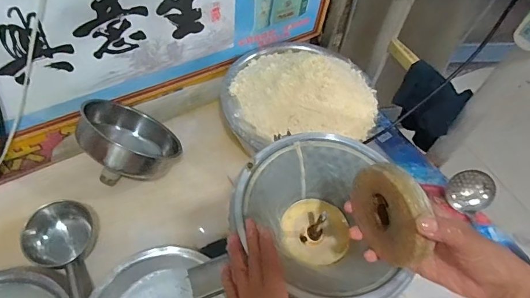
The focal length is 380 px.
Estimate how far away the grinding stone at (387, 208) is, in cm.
38.5
